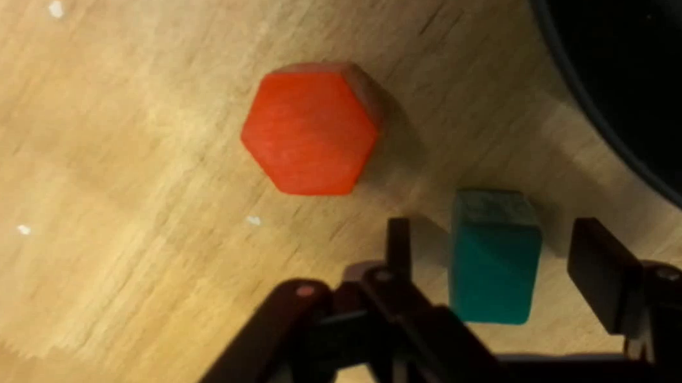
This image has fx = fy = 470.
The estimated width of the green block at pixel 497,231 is 2.6cm.
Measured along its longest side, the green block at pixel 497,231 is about 4.4cm.
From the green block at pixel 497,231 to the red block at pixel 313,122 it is 6.1cm.
